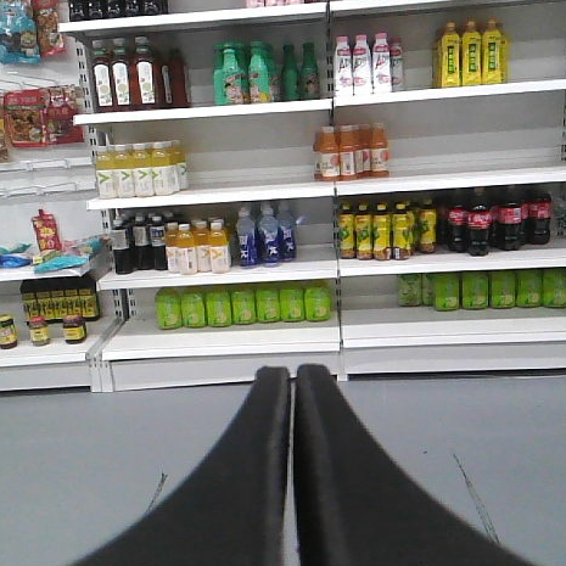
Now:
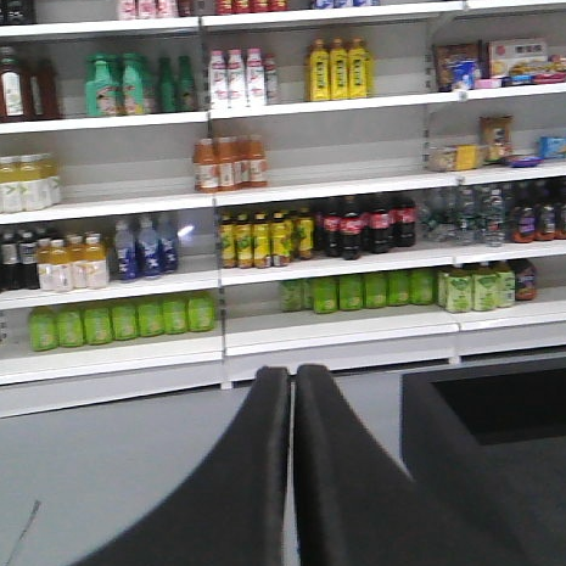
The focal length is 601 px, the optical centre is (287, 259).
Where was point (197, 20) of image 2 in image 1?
[325, 5]
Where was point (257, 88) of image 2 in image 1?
[383, 74]
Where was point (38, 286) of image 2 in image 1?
[165, 268]
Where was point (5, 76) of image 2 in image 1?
[139, 65]
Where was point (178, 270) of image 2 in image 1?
[296, 259]
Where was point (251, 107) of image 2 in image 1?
[376, 94]
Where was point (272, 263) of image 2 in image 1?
[392, 256]
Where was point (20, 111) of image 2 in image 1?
[152, 99]
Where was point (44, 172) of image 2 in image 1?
[173, 158]
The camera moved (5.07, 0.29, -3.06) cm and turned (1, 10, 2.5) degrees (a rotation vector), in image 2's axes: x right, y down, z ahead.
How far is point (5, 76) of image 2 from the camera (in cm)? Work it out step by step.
Match in image 1: (139, 65)
Lens distortion: small
Without the rotation = (139, 65) rotated by (-1, -10, -2.5) degrees = (14, 74)
Shift in x = 14 - 5 = 9 px, too small to triangulate
Estimated depth ≈ 194.6 cm
